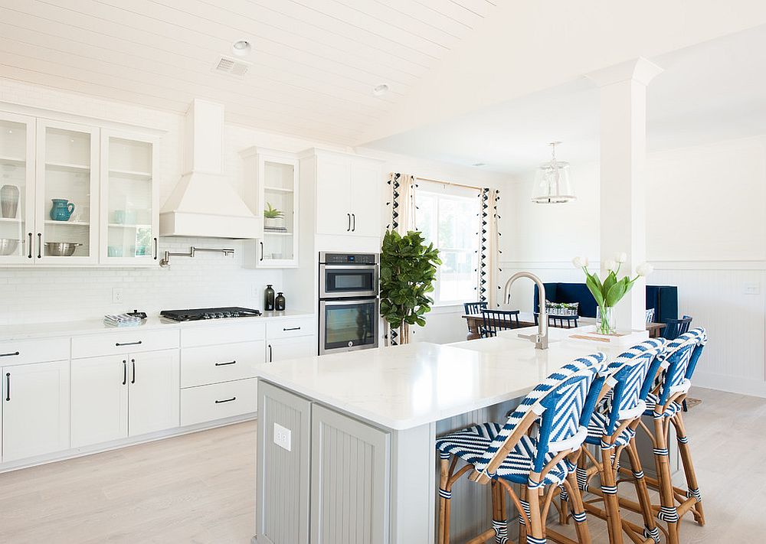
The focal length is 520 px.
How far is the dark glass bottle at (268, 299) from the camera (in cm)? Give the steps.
Edges: (269, 284), (269, 311)
Actual span ≈ 27.2 cm
Span in pixels = 311 − 284 = 27 px
Distance from the camera = focal length × actual span ÷ span in pixels = 520 × 27.2 ÷ 27 = 523.9 cm
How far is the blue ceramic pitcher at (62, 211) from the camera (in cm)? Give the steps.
Edges: (50, 209), (74, 209)
Actual span ≈ 18.2 cm
Span in pixels = 74 − 50 = 24 px
Distance from the camera = focal length × actual span ÷ span in pixels = 520 × 18.2 ÷ 24 = 394.3 cm
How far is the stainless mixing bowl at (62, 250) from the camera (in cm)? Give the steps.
Edges: (44, 245), (80, 245)
Actual span ≈ 26.8 cm
Span in pixels = 80 − 44 = 36 px
Distance from the camera = focal length × actual span ÷ span in pixels = 520 × 26.8 ÷ 36 = 387.1 cm
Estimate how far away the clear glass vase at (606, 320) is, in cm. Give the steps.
Edges: (607, 307), (607, 335)
Actual span ≈ 18.0 cm
Span in pixels = 335 − 307 = 28 px
Distance from the camera = focal length × actual span ÷ span in pixels = 520 × 18.0 ÷ 28 = 334.3 cm
